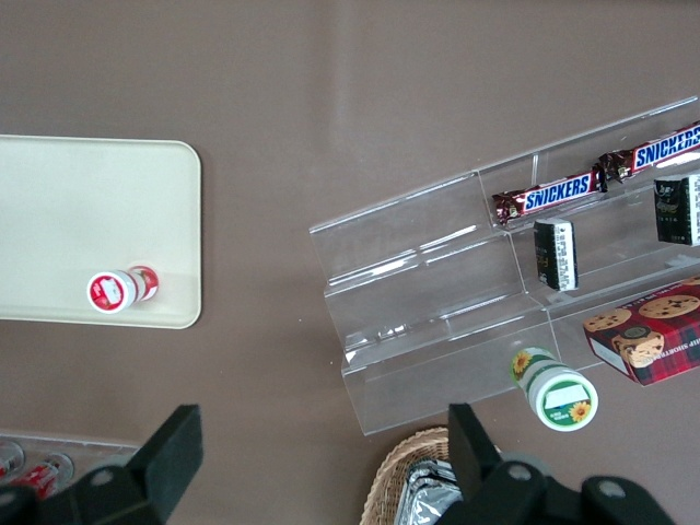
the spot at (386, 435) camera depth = 630 millimeters
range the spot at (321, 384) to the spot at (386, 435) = 122 millimeters
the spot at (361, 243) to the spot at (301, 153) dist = 145 millimeters
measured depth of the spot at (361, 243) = 589 millimeters
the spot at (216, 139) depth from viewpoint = 586 millimeters
